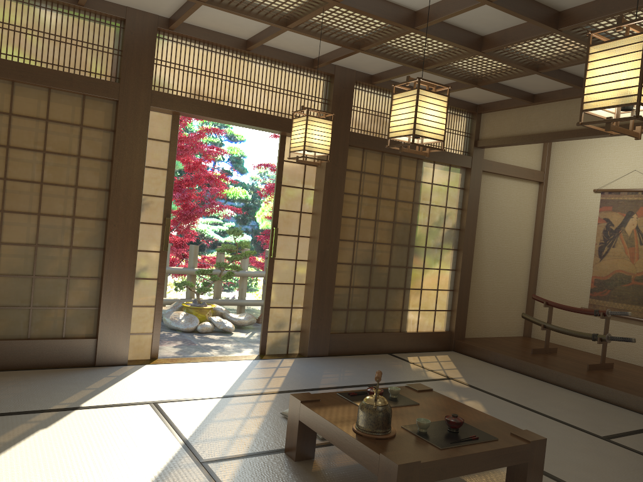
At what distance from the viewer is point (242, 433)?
3488 mm

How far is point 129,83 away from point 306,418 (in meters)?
3.16

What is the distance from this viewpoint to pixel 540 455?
290cm

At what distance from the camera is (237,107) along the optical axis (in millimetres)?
5227

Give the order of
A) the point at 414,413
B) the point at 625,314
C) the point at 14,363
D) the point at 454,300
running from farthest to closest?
1. the point at 454,300
2. the point at 625,314
3. the point at 14,363
4. the point at 414,413

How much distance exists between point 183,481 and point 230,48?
3768mm

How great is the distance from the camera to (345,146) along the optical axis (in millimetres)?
5767

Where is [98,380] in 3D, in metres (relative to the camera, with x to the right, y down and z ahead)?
(-1.72, 1.07, 4.28)

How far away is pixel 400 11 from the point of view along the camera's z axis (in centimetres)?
414

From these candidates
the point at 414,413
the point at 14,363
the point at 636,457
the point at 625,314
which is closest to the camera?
the point at 414,413

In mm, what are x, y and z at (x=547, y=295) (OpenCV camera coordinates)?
(2984, 716, 7341)

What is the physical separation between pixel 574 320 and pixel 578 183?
1.73 meters

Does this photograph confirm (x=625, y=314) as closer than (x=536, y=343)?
Yes

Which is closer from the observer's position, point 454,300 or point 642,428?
point 642,428

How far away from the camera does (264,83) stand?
5353 mm

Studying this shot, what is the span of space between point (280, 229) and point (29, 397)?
2729mm

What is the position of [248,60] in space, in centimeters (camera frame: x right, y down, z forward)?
(-69, -170, 525)

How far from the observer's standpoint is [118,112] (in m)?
4.60

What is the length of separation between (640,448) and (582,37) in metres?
2.99

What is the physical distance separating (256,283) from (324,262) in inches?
259

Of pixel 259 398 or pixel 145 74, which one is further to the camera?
pixel 145 74

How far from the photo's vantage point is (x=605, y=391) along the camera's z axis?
5.13 m

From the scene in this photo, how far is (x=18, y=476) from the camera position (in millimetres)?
2681
